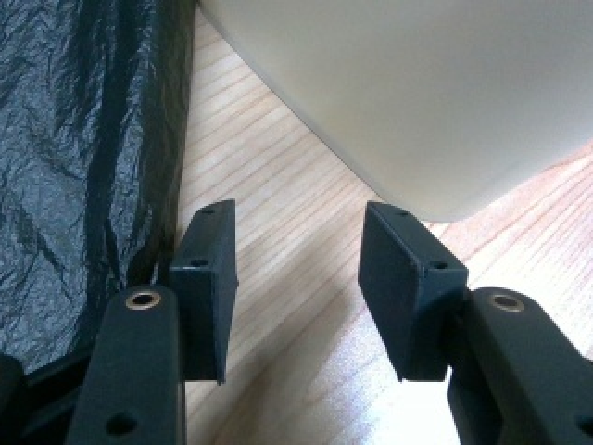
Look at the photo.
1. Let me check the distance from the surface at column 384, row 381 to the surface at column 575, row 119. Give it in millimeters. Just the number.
75
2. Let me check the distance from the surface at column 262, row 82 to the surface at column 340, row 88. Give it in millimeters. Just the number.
37
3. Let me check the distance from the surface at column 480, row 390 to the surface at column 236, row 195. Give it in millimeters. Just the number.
81
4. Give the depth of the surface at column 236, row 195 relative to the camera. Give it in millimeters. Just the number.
122
